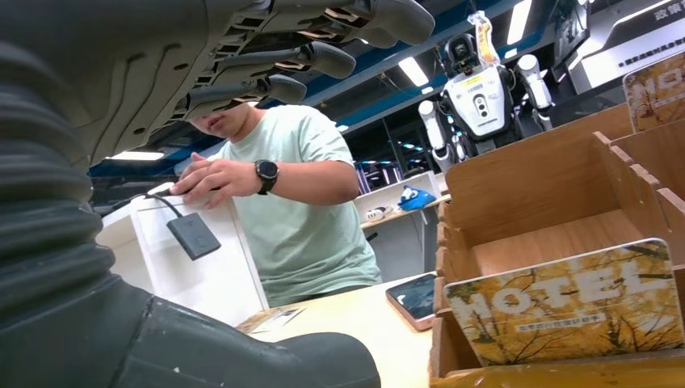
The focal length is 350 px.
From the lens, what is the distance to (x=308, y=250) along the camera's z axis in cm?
93.3
